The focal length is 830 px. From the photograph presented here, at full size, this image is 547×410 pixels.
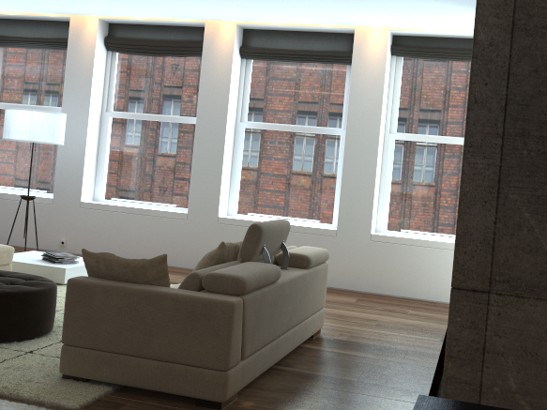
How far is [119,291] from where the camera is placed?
462cm

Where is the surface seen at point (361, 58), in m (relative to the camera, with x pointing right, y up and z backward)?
(1.01, 1.68, -9.49)

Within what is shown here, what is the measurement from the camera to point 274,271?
523 centimetres

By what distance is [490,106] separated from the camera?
2317 mm

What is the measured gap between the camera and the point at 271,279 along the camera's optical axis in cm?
515

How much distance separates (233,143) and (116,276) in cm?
562

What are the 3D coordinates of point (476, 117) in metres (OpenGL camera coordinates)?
(0.57, 0.24, -2.33)

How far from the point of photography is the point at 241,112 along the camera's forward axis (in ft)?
33.7

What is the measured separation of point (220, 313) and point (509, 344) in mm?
2349

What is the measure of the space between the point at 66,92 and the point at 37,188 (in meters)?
1.40

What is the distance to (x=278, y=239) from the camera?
5909 mm

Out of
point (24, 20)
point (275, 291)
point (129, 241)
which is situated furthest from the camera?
point (24, 20)

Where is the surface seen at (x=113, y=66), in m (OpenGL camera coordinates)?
(-2.08, 1.81, -10.71)

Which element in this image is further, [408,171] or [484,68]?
[408,171]

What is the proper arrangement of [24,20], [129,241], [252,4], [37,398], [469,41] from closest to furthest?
[37,398] < [252,4] < [469,41] < [129,241] < [24,20]

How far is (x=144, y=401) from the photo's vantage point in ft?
14.9

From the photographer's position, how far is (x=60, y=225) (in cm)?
1055

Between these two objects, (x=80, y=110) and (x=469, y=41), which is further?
(x=80, y=110)

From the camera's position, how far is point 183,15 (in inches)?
378

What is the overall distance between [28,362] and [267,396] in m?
1.45

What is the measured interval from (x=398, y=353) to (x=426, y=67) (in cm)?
433

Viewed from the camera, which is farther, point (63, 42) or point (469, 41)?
point (63, 42)

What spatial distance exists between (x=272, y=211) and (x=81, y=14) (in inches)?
134
